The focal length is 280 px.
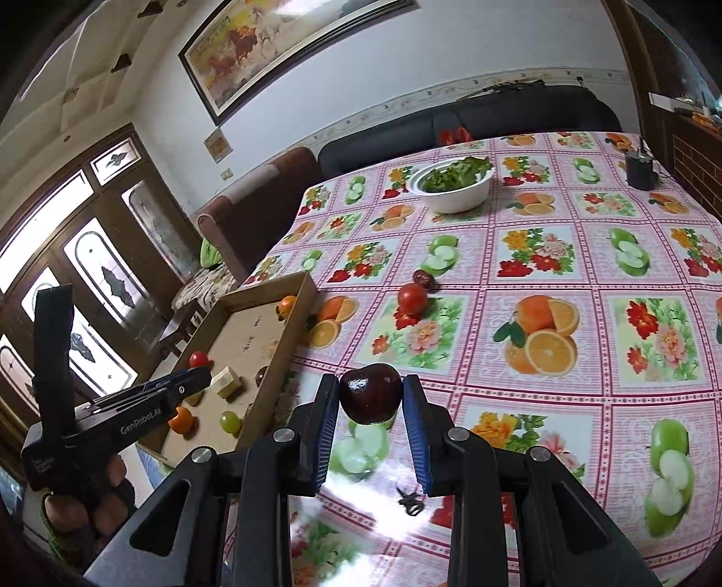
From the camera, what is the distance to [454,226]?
1.229 ft

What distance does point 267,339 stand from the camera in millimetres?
358

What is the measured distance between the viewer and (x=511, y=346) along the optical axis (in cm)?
21.2

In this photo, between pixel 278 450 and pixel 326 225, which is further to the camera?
pixel 326 225

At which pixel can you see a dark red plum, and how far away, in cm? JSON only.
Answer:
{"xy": [371, 394], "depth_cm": 11.6}

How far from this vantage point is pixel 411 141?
131.9 cm

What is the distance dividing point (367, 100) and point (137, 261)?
283.0 centimetres

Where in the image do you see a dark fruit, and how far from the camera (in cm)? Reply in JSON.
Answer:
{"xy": [424, 279], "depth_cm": 29.9}

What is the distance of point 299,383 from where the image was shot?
28.4cm

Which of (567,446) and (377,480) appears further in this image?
(377,480)

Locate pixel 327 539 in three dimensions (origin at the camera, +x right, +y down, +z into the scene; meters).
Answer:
(-0.029, 0.164, 0.149)

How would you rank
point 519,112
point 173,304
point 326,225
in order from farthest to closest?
point 173,304
point 519,112
point 326,225

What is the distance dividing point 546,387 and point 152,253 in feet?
11.61

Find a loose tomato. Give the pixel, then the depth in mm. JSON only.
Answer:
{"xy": [412, 299], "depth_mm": 276}

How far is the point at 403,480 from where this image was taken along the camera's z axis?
0.17m

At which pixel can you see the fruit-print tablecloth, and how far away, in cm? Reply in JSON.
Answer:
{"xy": [564, 253], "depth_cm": 25.3}

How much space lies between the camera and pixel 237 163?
212.3 centimetres

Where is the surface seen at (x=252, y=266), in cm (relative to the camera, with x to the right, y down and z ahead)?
(-66.4, -25.8, 148.9)

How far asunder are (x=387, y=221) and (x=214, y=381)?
0.38 meters

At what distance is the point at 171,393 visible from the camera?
14.2 centimetres

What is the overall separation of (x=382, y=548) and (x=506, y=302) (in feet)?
0.78
